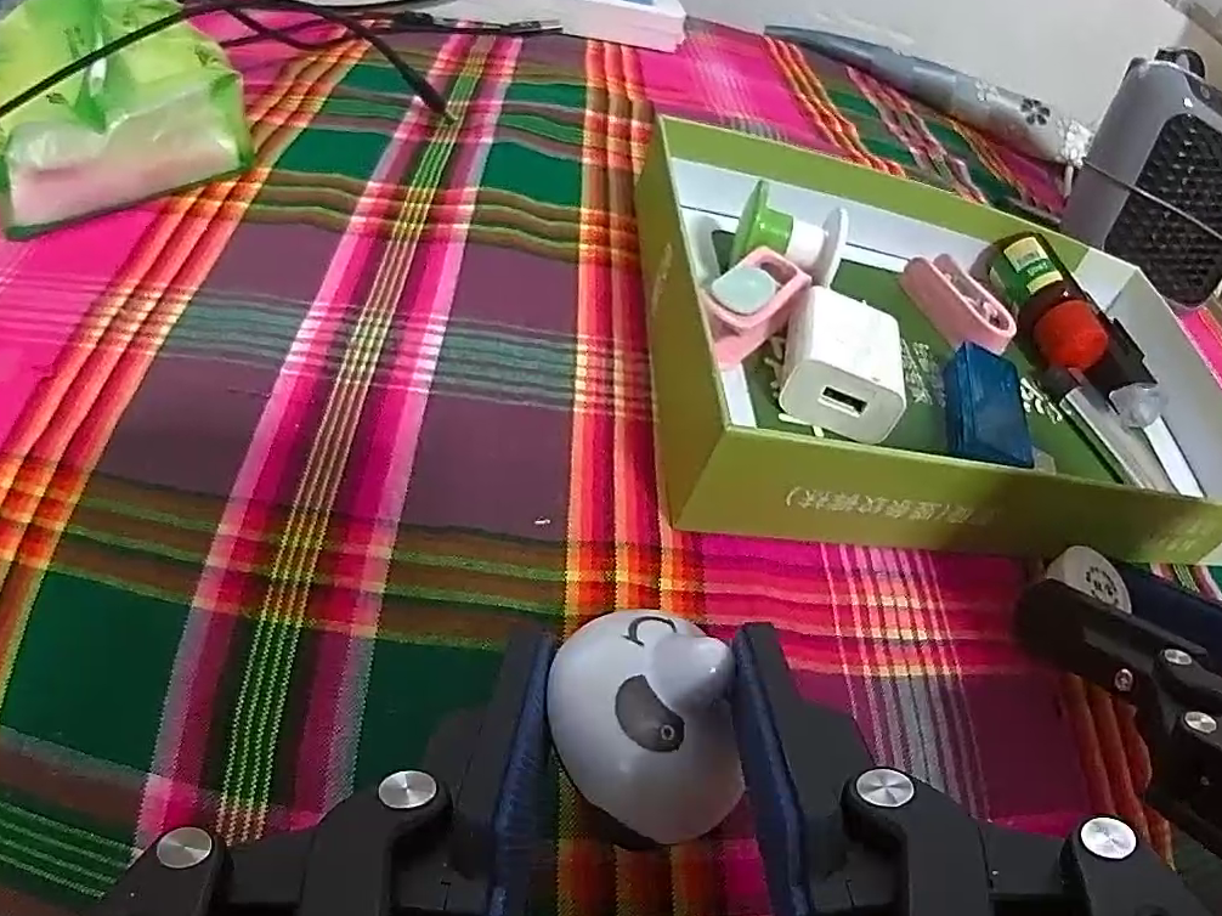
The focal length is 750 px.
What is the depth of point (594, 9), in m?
0.371
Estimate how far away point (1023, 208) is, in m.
0.373
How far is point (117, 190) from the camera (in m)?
0.186
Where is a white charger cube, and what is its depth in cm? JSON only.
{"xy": [843, 386], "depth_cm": 19.2}
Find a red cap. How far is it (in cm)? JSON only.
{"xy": [1073, 337], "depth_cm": 24.5}
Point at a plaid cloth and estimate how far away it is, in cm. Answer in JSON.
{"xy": [122, 529], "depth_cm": 13.2}
